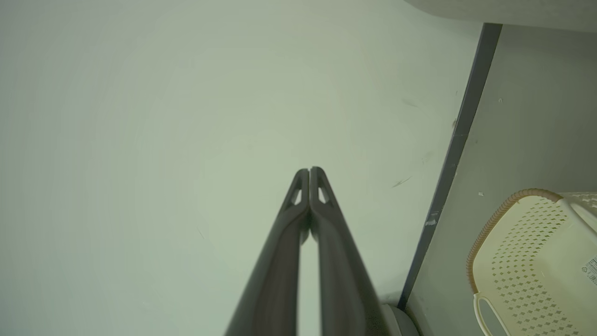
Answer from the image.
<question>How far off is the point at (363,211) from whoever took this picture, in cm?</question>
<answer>approx. 78.5 centimetres</answer>
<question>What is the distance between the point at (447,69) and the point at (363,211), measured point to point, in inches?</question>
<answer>approx. 18.7 inches</answer>
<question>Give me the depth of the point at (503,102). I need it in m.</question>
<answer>approx. 0.511 metres</answer>
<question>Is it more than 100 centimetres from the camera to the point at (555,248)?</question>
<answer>no</answer>
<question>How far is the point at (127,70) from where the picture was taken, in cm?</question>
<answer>approx. 44.5 centimetres</answer>
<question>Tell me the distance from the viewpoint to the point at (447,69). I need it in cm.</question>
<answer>approx. 52.6 centimetres</answer>
